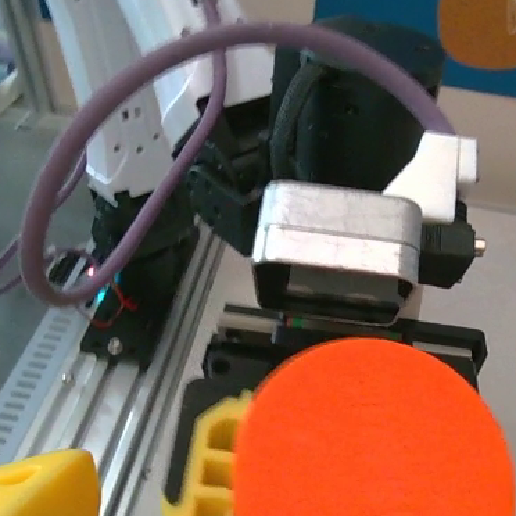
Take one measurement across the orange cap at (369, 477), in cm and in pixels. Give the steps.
Actual size ~ 4.9 cm
Edges: (232, 477), (515, 477)
Size in pixels = 515 - 232 = 283 px
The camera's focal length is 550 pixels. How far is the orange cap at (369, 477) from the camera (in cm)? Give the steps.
Depth = focal length * actual size / size in pixels = 550 * 4.9 / 283 = 9.5 cm
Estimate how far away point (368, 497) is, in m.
0.091
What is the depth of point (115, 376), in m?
0.507
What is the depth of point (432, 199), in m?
0.149
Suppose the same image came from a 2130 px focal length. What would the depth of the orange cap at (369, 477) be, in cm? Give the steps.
Depth = focal length * actual size / size in pixels = 2130 * 4.9 / 283 = 36.9 cm
